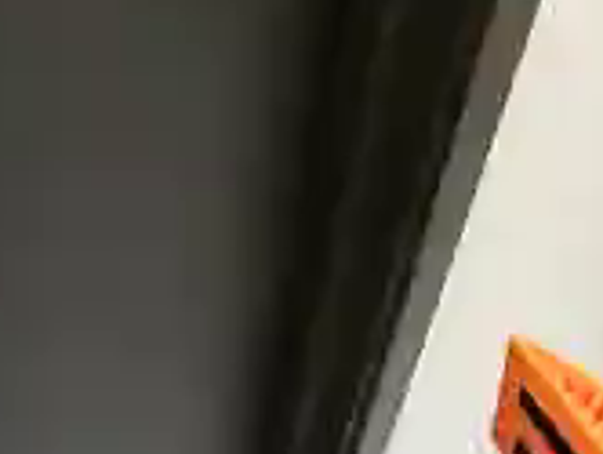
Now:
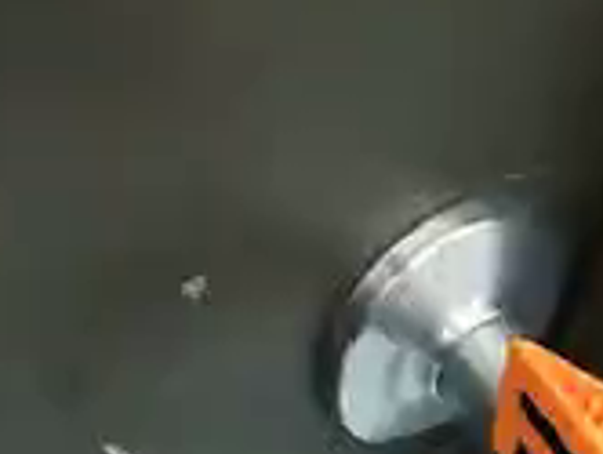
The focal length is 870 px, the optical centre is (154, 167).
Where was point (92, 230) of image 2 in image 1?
out of view
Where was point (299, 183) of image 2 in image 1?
out of view
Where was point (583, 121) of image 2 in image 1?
out of view
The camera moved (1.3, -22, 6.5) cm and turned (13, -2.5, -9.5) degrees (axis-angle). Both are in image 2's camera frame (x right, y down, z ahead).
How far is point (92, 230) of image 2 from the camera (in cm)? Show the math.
Same point in image 1: out of view, so can't triangulate
Estimated depth ≈ 19.6 cm
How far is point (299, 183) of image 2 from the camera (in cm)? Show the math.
Same point in image 1: out of view, so can't triangulate
Estimated depth ≈ 21.8 cm
